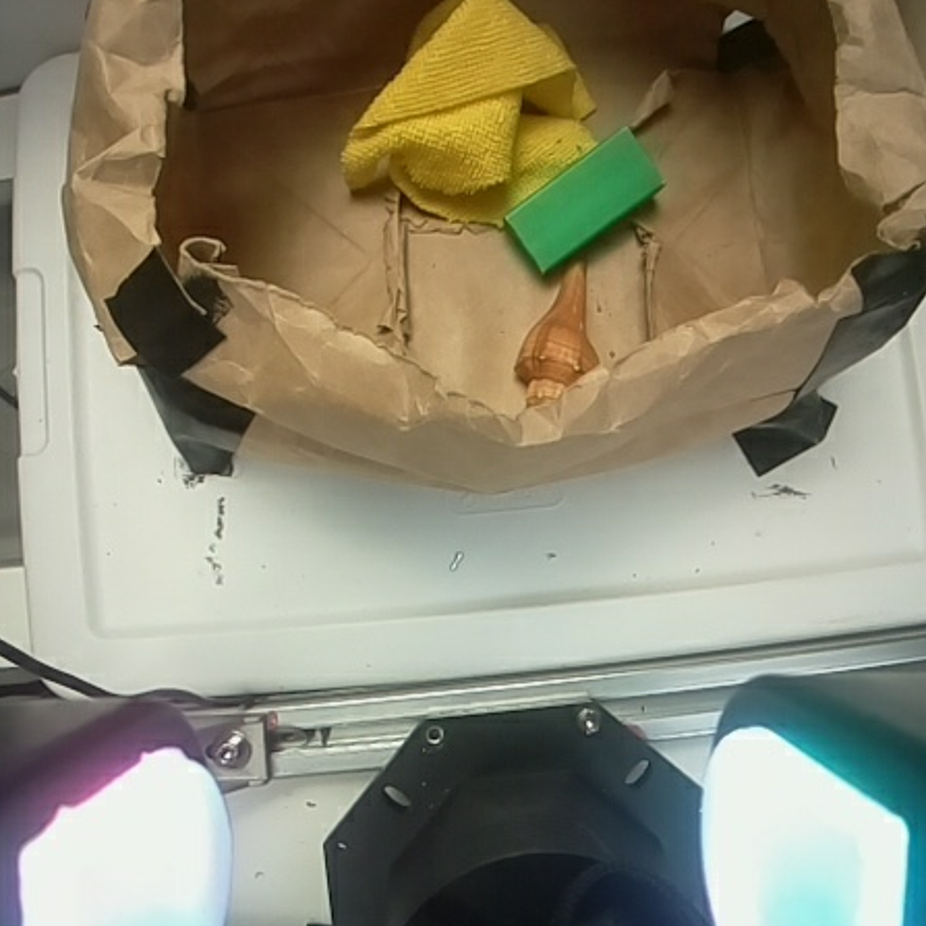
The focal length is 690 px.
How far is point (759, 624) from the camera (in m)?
0.28
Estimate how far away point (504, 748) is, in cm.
25.3
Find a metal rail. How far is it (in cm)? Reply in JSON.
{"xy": [637, 688], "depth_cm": 27.5}
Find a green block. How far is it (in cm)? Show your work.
Location: (583, 199)
Endpoints: (523, 248), (649, 154)
Span in the image = √((649 - 523)² + (248 - 154)²) = 157 px
Actual span ≈ 6.2 cm
Depth = focal length · actual span / span in the image = 690 · 6.2 / 157 = 27.2 cm
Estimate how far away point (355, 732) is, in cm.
27.8
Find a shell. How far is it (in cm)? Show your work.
Location: (558, 338)
Endpoints: (537, 322), (598, 358)
Span in the image = √((598 - 537)² + (358 - 322)²) = 71 px
Actual span ≈ 2.8 cm
Depth = focal length · actual span / span in the image = 690 · 2.8 / 71 = 27.2 cm
